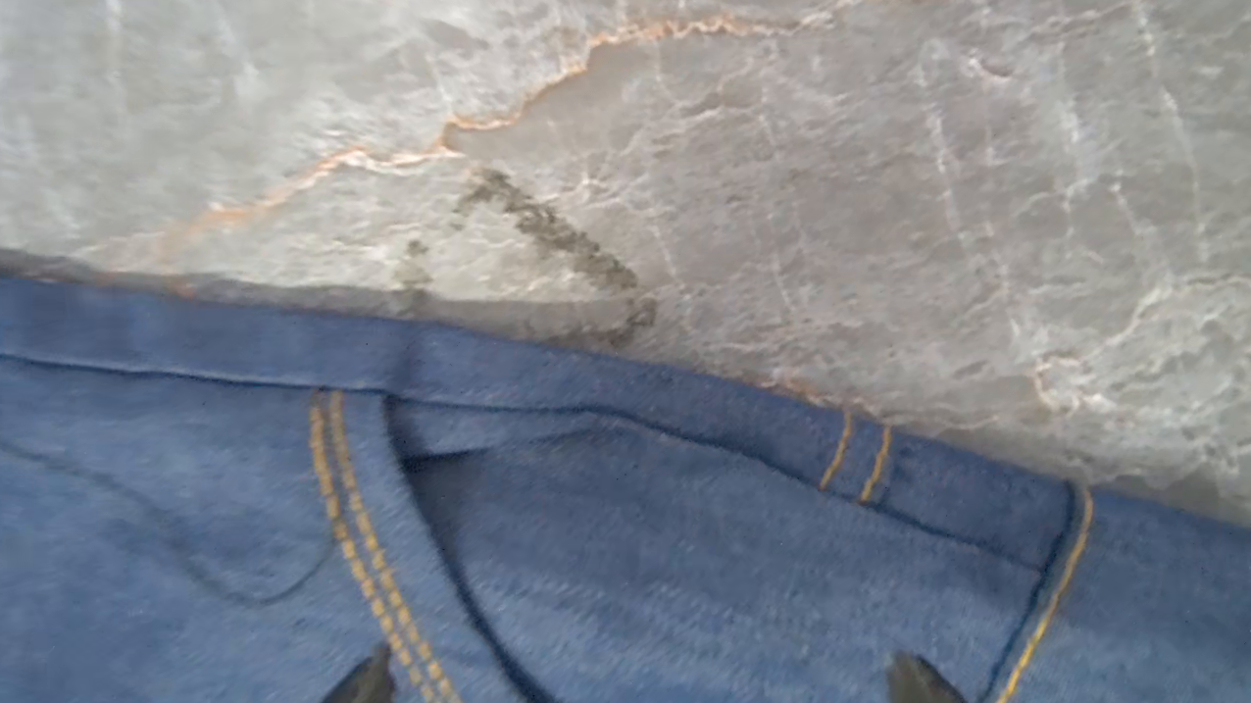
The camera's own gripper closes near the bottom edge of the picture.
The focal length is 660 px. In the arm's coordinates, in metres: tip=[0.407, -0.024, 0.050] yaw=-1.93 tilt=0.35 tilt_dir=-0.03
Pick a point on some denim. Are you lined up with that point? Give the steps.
Denim: pixel (71, 520)
Spot straight below the gripper: (643, 595)
Offset right in the picture ≈ -0.118 m
Offset up in the picture ≈ 0.007 m
Picture right, in the arm's axes = (cos(yaw), sin(yaw)) = (cos(-1.93), sin(-1.93)) = (-0.352, -0.936)
Picture up, in the arm's axes = (-sin(yaw), cos(yaw)) = (0.936, -0.352)
Move = offset right × picture right + offset up × picture up = -0.118 × (-0.352, -0.936) + 0.007 × (0.936, -0.352) = (0.048, 0.108) m
New position = tip + move = (0.407, -0.024) + (0.048, 0.108) = (0.455, 0.084) m
Length of the move = √(0.048² + 0.108²) = 0.118 m
Lined up (within 0.02 m)? 0.118 ≥ 0.02, so no
